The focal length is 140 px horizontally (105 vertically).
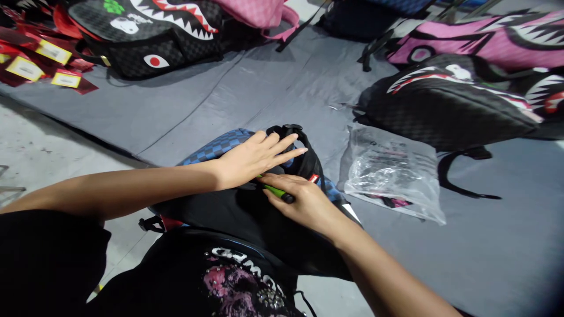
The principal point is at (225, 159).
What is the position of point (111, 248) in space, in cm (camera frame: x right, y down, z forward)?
(-85.8, 88.8, 104.4)

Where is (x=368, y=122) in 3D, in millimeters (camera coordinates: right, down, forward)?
(503, -172, 489)

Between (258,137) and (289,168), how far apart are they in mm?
133

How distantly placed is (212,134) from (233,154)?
27.3 cm

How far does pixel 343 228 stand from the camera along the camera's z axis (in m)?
0.17

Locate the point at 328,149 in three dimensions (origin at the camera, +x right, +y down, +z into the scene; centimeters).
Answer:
(33.8, -4.5, 45.8)

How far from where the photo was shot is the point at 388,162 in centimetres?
39.2

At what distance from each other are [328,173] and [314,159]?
210 mm

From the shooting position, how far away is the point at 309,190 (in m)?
0.19

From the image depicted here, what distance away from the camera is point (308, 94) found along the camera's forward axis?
1.827ft

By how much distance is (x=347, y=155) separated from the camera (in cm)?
45.2

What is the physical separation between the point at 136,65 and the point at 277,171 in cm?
63.5

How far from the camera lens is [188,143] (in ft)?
1.44

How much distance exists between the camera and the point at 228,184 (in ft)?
0.63

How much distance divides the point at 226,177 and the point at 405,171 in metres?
0.52

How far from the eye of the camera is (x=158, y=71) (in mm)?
512

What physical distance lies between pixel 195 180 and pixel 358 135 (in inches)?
22.60

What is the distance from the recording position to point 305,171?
27.3 centimetres
